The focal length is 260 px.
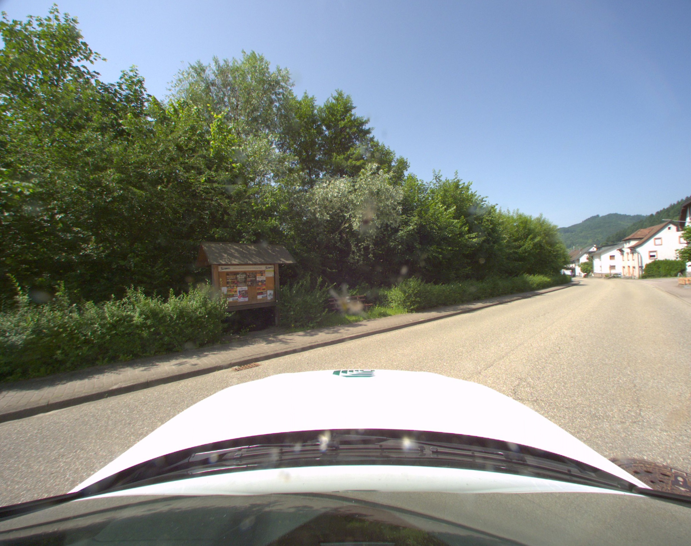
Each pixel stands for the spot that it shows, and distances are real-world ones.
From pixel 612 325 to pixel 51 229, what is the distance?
49.1 feet

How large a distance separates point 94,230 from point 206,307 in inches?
139

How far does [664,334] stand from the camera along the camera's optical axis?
6.65 meters

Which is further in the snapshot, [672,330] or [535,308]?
[535,308]

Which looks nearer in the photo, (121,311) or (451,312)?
(121,311)

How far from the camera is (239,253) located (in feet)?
24.4

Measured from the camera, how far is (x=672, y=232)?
54.0 meters

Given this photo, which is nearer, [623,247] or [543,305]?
[543,305]

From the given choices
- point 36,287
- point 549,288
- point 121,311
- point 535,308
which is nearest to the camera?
point 121,311

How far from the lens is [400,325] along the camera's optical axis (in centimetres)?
857

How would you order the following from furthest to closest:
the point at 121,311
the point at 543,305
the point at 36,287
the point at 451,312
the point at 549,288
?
the point at 549,288 > the point at 543,305 > the point at 451,312 > the point at 36,287 > the point at 121,311

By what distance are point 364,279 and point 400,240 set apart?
3.14 meters

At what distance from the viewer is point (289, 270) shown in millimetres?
12634

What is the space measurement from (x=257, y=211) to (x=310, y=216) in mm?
2837

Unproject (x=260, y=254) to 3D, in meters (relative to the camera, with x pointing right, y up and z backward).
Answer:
(-2.73, 0.51, -7.83)

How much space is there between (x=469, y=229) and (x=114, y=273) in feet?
59.8

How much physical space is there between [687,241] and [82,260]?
41.3 m

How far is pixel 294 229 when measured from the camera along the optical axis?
41.0 ft

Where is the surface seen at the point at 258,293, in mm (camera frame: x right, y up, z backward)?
(-2872, -696, -8138)

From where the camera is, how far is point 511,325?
26.8 feet

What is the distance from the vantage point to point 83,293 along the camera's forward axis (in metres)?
6.11

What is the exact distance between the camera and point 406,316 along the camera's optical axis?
10563 mm

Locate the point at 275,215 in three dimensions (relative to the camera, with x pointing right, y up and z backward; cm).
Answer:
(-300, 221, -1038)
